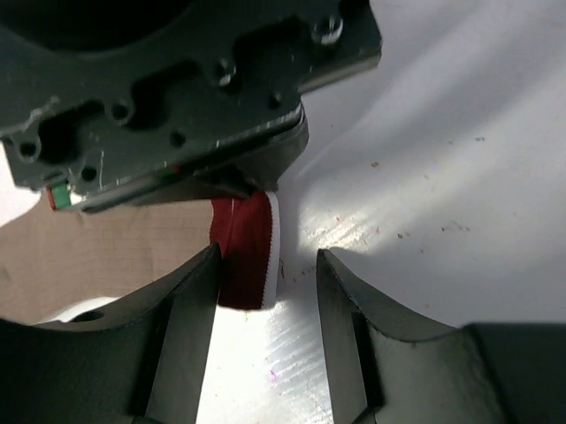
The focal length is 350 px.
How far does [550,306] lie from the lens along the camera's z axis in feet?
0.390

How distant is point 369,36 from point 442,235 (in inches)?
3.69

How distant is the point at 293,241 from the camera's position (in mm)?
162

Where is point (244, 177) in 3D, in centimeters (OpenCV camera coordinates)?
(-1.2, -1.2, 11.2)

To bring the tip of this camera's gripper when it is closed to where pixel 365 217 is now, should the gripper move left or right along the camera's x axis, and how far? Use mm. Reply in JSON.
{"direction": "right", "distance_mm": 42}

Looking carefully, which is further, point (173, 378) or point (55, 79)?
point (173, 378)

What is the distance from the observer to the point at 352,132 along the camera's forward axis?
0.499 ft

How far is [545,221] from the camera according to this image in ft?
0.396

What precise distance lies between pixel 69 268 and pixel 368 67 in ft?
0.782

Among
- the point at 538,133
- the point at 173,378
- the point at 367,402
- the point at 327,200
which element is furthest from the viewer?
the point at 327,200

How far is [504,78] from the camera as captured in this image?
0.419ft

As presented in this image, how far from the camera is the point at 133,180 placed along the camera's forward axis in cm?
7.3

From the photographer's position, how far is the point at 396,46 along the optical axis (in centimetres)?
14.6

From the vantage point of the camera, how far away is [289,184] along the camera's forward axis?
0.540 ft

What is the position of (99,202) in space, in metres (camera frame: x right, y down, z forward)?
(-0.043, -0.003, 0.082)

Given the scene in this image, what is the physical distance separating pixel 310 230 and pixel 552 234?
9.0 centimetres

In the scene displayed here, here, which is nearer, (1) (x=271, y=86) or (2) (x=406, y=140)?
(1) (x=271, y=86)

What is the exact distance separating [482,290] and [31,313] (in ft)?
0.947

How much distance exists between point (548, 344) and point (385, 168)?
0.119 metres

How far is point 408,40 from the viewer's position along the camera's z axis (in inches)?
5.65

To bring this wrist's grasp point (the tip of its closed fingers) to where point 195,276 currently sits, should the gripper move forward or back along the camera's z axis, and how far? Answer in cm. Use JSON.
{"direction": "back", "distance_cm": 4.2}

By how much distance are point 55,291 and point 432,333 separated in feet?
0.845

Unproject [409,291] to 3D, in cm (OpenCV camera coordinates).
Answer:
(5.1, 3.1, 13.9)

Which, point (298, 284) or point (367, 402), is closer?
point (367, 402)

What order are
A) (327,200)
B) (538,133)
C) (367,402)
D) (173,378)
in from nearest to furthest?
(367,402), (173,378), (538,133), (327,200)

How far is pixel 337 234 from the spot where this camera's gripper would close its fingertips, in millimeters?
32

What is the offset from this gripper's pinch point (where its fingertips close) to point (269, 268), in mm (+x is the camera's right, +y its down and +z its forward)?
(0, 7, 6)
